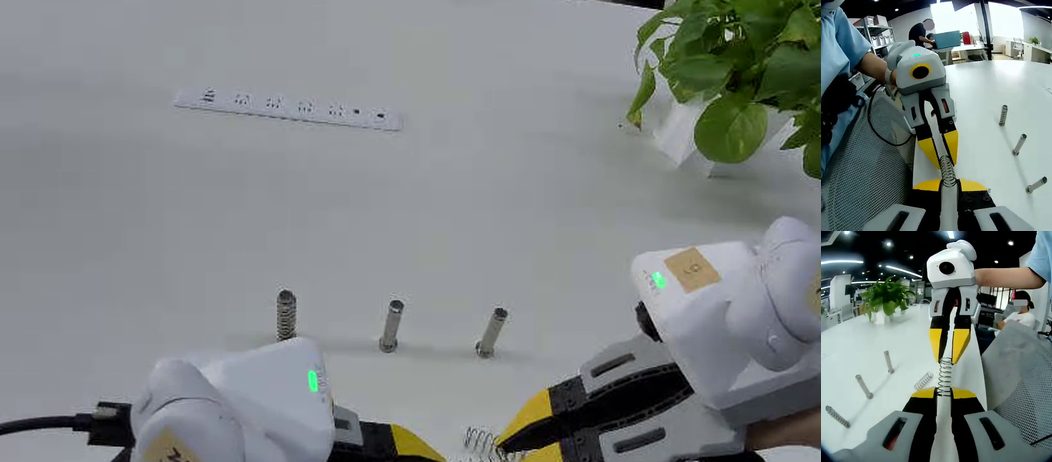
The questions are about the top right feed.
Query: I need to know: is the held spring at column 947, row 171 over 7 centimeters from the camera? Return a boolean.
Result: True
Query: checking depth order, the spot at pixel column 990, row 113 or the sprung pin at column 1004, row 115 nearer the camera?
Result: The sprung pin at column 1004, row 115.
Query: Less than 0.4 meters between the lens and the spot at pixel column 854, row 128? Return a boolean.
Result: True
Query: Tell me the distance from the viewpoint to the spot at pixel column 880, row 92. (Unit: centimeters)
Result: 28.4 centimeters, roughly.
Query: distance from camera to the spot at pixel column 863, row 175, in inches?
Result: It's 6.7 inches away.
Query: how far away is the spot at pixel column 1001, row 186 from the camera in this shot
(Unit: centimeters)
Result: 15.2 centimeters or so.
